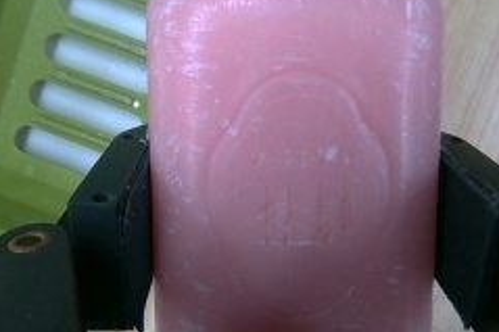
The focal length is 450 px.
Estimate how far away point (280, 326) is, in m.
0.073
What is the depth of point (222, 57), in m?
0.066
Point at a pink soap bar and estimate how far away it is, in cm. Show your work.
Location: (293, 55)
Edges: (153, 180), (437, 180)
Apparent span = 437 − 153 = 284 px
Actual span ≈ 4.6 cm
Depth = focal length × actual span / apparent span = 450 × 4.6 / 284 = 7.3 cm
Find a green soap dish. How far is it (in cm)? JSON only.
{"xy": [26, 90], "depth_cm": 15.9}
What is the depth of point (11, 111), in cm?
15.9
